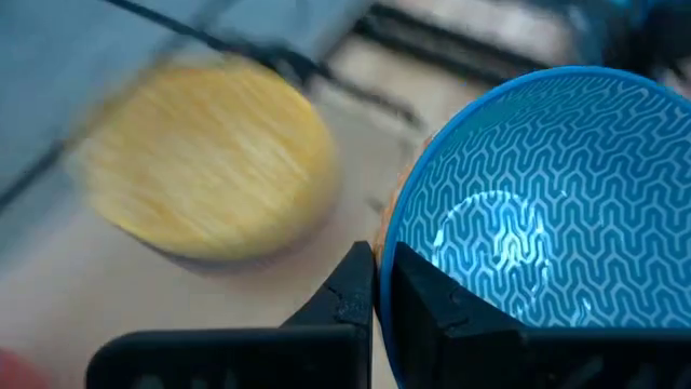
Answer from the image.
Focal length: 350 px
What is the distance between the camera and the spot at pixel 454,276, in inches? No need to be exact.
5 inches

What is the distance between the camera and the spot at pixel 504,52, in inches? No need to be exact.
19 inches

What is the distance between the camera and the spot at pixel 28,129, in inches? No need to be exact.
60 inches

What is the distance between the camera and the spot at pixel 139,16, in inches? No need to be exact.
73 inches

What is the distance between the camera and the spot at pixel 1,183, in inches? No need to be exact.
54 inches

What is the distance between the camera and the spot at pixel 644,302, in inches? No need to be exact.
5 inches

